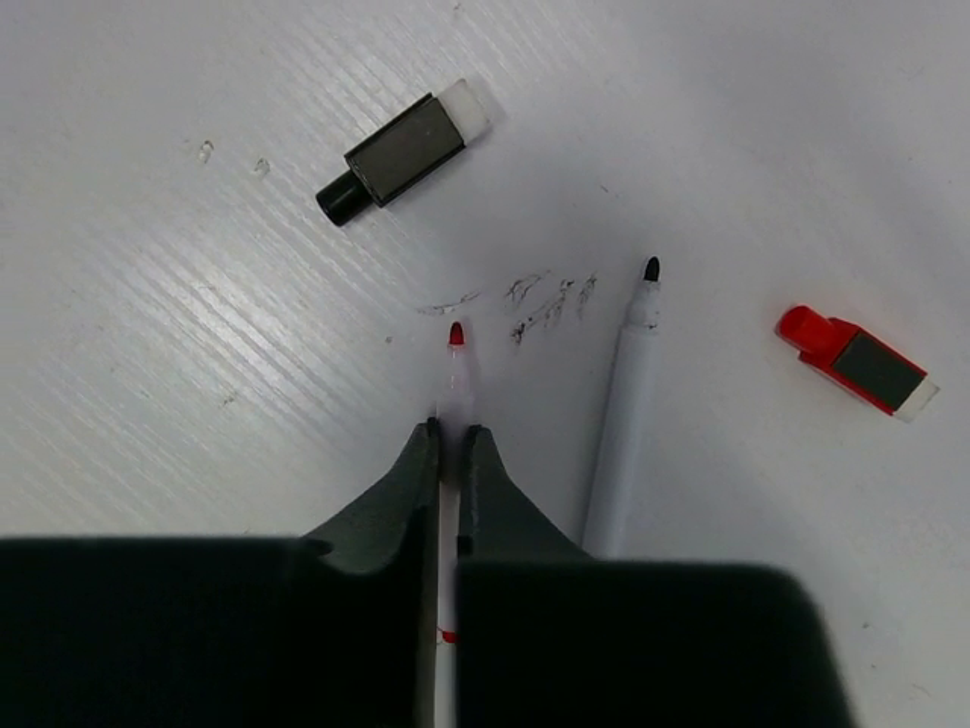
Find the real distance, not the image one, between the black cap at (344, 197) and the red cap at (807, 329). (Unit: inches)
4.4 in
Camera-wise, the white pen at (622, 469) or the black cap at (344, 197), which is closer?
the black cap
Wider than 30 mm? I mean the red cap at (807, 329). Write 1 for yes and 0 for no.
0
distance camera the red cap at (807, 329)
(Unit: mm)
141 mm
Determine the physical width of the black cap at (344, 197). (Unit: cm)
1.0 cm
